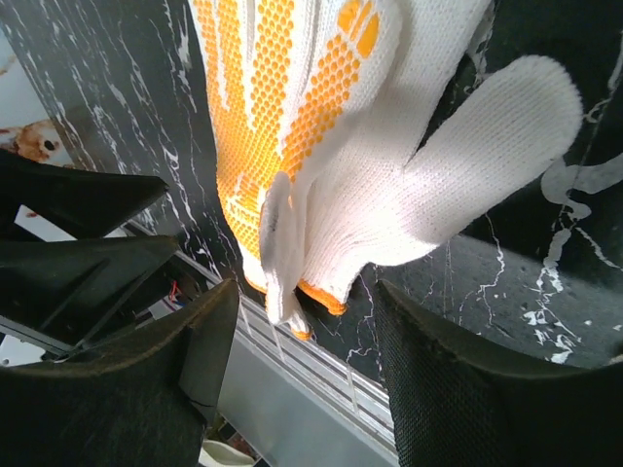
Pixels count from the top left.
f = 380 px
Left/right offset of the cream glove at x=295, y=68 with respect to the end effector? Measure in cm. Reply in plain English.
I'd say 0.4 centimetres to the left.
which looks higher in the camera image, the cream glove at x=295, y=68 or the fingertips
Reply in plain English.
In the camera image, the cream glove at x=295, y=68 appears higher than the fingertips.
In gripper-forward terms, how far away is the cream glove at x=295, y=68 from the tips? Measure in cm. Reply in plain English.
Roughly 6.7 centimetres.
